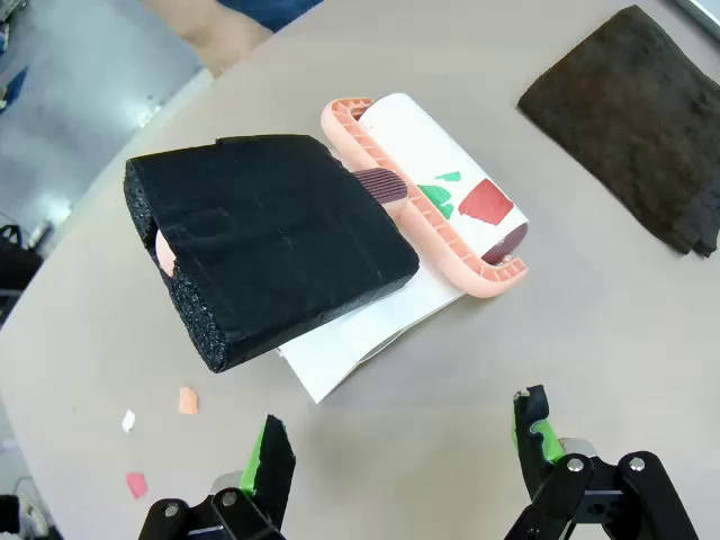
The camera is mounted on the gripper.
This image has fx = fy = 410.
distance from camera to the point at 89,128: 1585 millimetres
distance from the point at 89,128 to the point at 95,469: 1923 millimetres
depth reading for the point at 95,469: 265 millimetres
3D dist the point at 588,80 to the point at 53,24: 1828 millimetres
